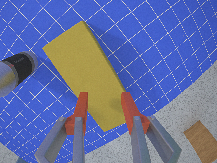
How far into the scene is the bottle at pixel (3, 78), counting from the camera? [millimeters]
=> 124 mm
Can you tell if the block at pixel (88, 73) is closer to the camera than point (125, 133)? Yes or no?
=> yes
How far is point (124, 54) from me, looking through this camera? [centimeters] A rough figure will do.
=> 23 cm
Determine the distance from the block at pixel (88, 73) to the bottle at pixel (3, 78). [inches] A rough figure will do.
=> 4 in
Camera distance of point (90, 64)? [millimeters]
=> 172 mm
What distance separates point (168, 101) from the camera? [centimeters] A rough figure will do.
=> 28 cm
